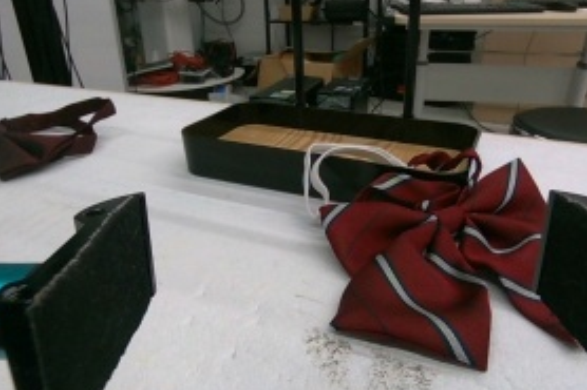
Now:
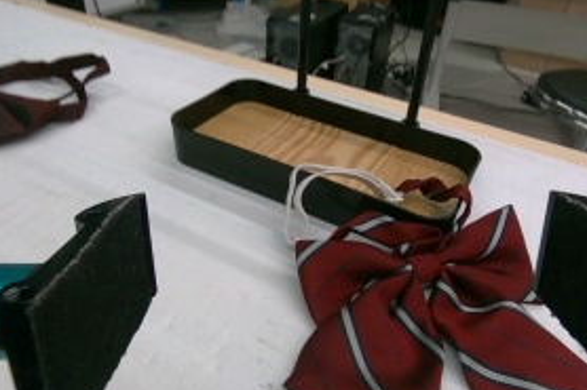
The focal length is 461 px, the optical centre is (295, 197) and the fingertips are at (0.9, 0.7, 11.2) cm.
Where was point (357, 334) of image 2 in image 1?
[396, 274]
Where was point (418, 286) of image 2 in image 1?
[446, 232]
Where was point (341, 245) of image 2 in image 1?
[364, 205]
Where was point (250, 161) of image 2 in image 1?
[262, 158]
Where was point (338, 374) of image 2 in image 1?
[386, 307]
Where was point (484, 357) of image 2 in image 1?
[526, 281]
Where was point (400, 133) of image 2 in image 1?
[399, 130]
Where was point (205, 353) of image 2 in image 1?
[245, 311]
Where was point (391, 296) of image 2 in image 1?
[422, 244]
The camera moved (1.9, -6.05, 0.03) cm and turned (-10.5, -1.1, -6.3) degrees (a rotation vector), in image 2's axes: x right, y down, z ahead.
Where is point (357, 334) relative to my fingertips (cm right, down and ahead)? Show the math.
In image 1: (396, 274)
Lens distortion: small
With the camera's turn undone = (396, 274) rotated by (10.5, 1.1, 6.3) degrees = (399, 200)
Disparity in y = 200 - 334 = -134 px
Pixels from centre = 200 - 197 = 3 px
Depth = (focal length * move down - pixels from centre * move ahead) / disparity = (461 * (-6.05) - 3 * 0.03) / (-134) = (-2789.05 - 0.09) / (-134) = -2789.14 / (-134) = 20.8 cm
Right of the camera = (x - centre x) * depth / focal length = (357 - 295) * 20.8 / 461 = 2.8 cm
Down from the camera = (y - centre y) * depth / focal length = (334 - 197) * 20.8 / 461 = 6.2 cm
Offset = (right, down, depth) - fingertips = (2.8, 6.2, 20.8) - (0.9, 0.7, 11.2) = (1.9, 5.5, 9.6) cm
Between the fingers? no
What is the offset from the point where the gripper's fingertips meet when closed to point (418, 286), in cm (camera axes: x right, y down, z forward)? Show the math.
In image 1: (446, 232)
Lens distortion: small
With the camera's turn undone = (446, 232) rotated by (10.5, 1.1, 6.3) degrees = (456, 164)
Disparity in y = 164 - 286 = -122 px
Pixels from centre = 164 - 197 = -33 px
Depth = (focal length * move down - pixels from centre * move ahead) / disparity = (461 * (-6.05) - (-33) * 0.03) / (-122) = (-2789.05 - (-0.99)) / (-122) = -2788.06 / (-122) = 22.9 cm
Right of the camera = (x - centre x) * depth / focal length = (418 - 295) * 22.9 / 461 = 6.1 cm
Down from the camera = (y - centre y) * depth / focal length = (286 - 197) * 22.9 / 461 = 4.4 cm
Offset = (right, down, depth) - fingertips = (6.1, 4.4, 22.9) - (0.9, 0.7, 11.2) = (5.2, 3.7, 11.7) cm
Between the fingers? no
